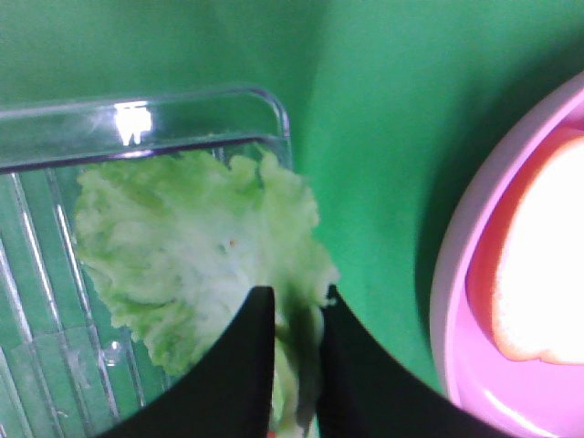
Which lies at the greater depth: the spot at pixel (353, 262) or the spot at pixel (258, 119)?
the spot at pixel (353, 262)

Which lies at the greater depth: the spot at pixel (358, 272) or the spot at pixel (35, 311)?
the spot at pixel (358, 272)

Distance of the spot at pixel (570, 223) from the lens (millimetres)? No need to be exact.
170 mm

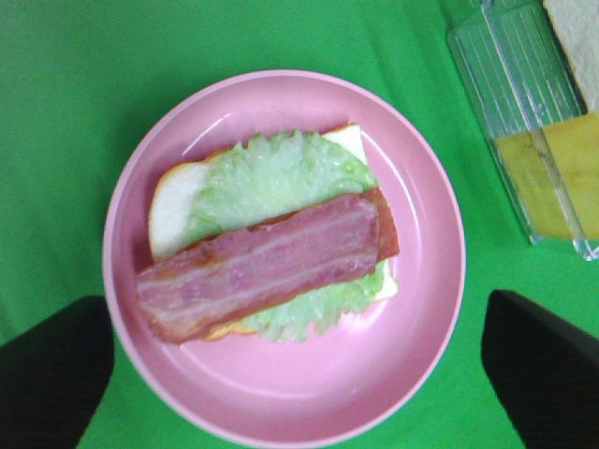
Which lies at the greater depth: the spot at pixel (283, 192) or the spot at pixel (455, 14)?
the spot at pixel (455, 14)

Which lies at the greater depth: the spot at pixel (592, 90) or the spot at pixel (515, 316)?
the spot at pixel (592, 90)

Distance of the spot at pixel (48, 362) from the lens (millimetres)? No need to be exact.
91 mm

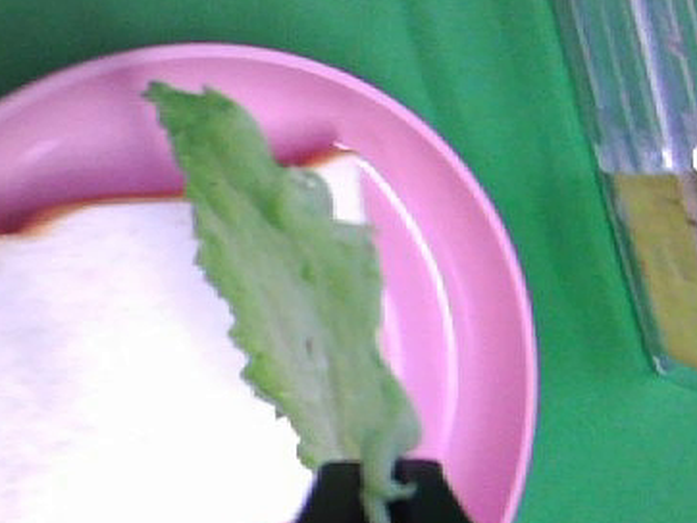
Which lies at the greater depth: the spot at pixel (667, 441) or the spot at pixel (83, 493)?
the spot at pixel (667, 441)

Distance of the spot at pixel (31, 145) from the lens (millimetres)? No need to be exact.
247 mm

